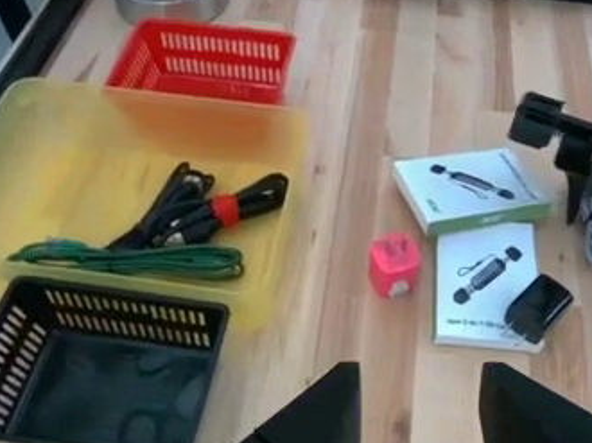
[request] how far is the pink-red plug cube in front of gripper along the direction its pointing
A rough figure will do.
[reply] 0.32 m
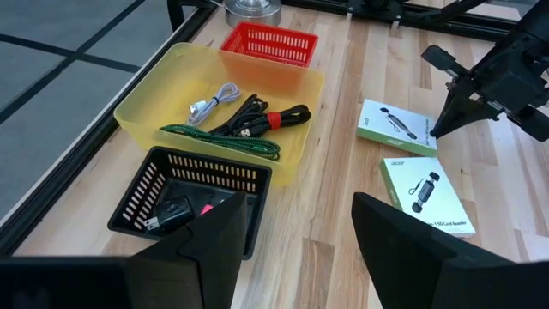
[request] how far is the yellow bin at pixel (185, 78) in front of gripper along the direction its pointing
A rough figure will do.
[reply] 0.41 m
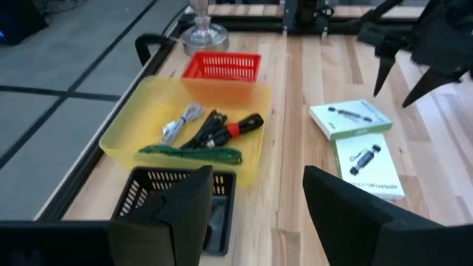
[request] how far is the yellow bin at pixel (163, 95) in front of gripper along the direction its pointing
A rough figure will do.
[reply] 0.40 m
